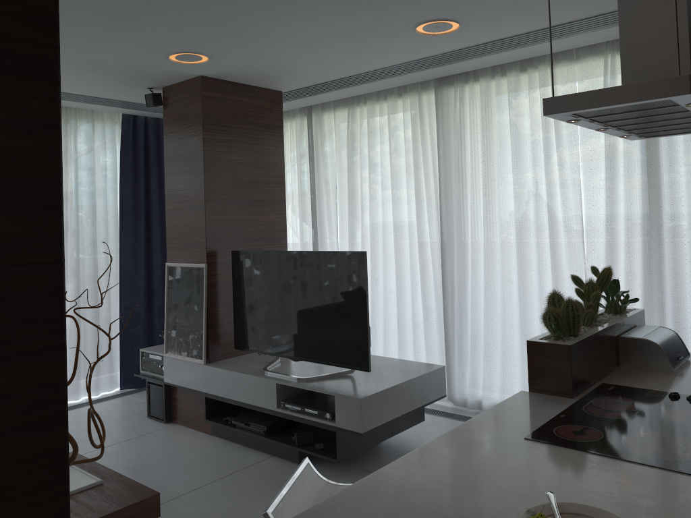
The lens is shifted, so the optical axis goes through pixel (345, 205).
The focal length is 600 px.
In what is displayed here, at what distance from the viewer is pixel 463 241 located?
454 centimetres

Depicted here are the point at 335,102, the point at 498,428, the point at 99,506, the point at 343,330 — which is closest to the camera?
the point at 498,428

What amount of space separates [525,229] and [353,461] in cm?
195

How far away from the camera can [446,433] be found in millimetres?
1946

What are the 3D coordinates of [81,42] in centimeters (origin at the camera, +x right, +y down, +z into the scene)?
(-151, -94, 342)

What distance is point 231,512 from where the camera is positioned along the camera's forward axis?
3050 mm

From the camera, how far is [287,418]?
3.61m

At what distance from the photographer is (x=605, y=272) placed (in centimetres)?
271

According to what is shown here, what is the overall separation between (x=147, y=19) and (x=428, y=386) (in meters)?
2.68

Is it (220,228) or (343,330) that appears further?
(220,228)

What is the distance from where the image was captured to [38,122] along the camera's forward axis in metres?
0.29

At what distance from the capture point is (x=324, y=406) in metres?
3.51

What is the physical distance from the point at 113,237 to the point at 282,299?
2350 mm

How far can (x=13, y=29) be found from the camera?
0.29 metres

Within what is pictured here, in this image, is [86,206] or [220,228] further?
[86,206]

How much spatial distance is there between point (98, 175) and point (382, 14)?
3432 millimetres

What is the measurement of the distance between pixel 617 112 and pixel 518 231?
2234 millimetres

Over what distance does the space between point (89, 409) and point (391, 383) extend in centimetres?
288

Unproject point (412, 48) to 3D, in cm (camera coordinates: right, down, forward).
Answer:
(43, -100, 380)

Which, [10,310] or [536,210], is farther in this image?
[536,210]

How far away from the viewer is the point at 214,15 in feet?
10.1

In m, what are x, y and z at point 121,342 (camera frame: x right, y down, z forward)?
(-2.06, 1.26, 5.50)

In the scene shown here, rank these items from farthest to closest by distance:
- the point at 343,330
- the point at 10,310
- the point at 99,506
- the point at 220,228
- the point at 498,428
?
the point at 220,228 > the point at 343,330 > the point at 99,506 > the point at 498,428 > the point at 10,310
